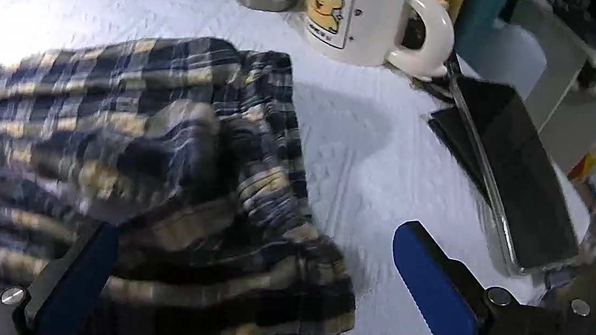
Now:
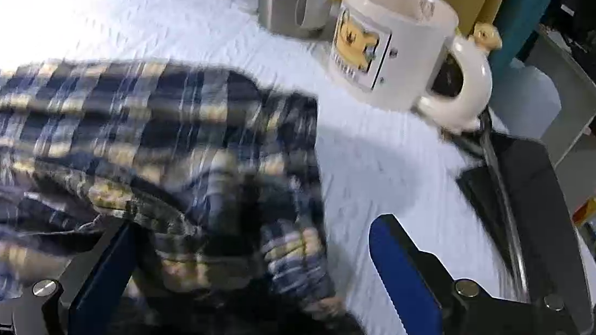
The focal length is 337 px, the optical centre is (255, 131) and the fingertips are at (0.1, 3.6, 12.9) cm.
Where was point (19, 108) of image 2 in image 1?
[27, 94]
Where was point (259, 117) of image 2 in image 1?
[238, 75]
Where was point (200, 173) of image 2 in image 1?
[179, 123]
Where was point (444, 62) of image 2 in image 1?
[410, 18]
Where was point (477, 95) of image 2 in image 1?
[440, 43]
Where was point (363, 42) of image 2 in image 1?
[330, 6]
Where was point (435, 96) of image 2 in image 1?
[404, 49]
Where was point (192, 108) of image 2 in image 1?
[181, 75]
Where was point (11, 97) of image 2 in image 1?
[18, 86]
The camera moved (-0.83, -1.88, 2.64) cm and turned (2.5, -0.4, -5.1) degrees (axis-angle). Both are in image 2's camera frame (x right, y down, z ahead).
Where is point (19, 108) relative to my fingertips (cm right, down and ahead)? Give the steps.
Match in image 1: (27, 94)
Lens distortion: too large to triangulate
Depth by eye: about 19.6 cm
Right of the camera: about -16.7 cm
Down from the camera: about -1.6 cm
From the fingertips = (right, down, depth) - fingertips = (-16.7, -1.6, 19.6) - (0.1, 3.6, 12.9) = (-16.8, -5.2, 6.7) cm
Is that point where the fingertips would close? no
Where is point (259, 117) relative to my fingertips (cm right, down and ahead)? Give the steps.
Match in image 1: (238, 75)
Lens distortion: small
With the camera's turn undone = (238, 75) rotated by (-2.5, 0.4, 5.1) degrees = (245, 89)
Shift in y = 89 - 117 = -28 px
Pixels from centre = 89 - 131 = -42 px
Depth = (focal length * move down - pixels from centre * move ahead) / shift = (337 * (-1.88) - (-42) * 2.64) / (-28) = (-633.56 - (-110.88)) / (-28) = -522.68 / (-28) = 18.7 cm
Right of the camera = (x - centre x) * depth / focal length = (259 - 255) * 18.7 / 337 = 0.2 cm
Down from the camera = (y - centre y) * depth / focal length = (117 - 131) * 18.7 / 337 = -0.8 cm
From the fingertips = (right, down, depth) - fingertips = (0.2, -0.8, 18.7) - (0.1, 3.6, 12.9) = (0.1, -4.4, 5.8) cm
Is that point where the fingertips would close? no
